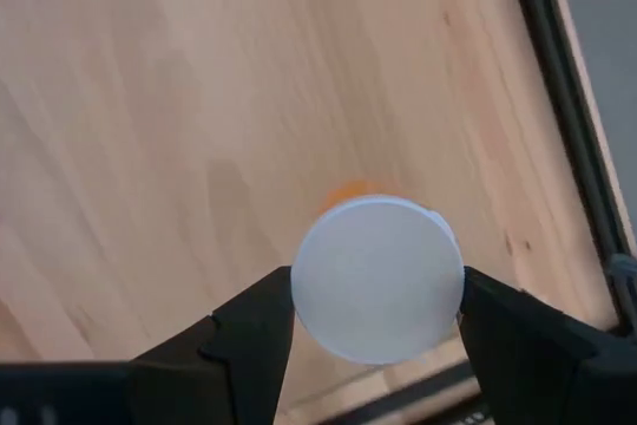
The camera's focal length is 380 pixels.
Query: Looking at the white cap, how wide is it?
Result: About 4.3 cm.
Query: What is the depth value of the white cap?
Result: About 9.6 cm.
